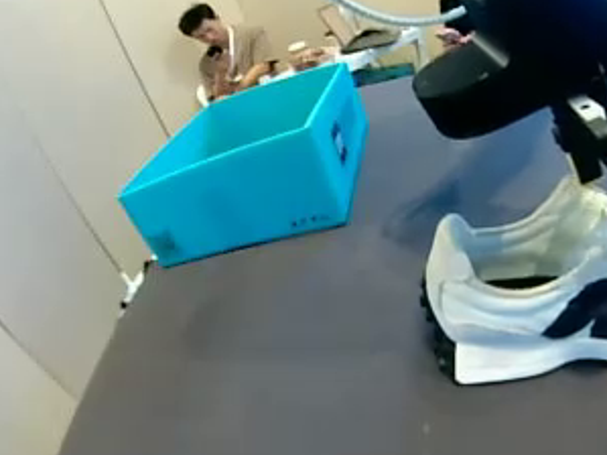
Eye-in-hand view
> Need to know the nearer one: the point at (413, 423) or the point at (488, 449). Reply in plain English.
Between the point at (413, 423) and the point at (488, 449), the lens is nearest to the point at (488, 449).
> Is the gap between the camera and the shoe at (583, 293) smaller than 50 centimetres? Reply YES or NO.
YES
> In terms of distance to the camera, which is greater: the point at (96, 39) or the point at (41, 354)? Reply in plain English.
Of the point at (96, 39) and the point at (41, 354), the one farther from the camera is the point at (96, 39).
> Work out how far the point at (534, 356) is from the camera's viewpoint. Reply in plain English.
Looking through the camera, the point at (534, 356) is about 26.9 centimetres away.
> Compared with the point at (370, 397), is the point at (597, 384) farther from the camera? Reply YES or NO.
NO
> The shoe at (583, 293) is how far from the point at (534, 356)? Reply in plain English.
Going straight from the point at (534, 356) to the shoe at (583, 293) covers 6.5 centimetres.
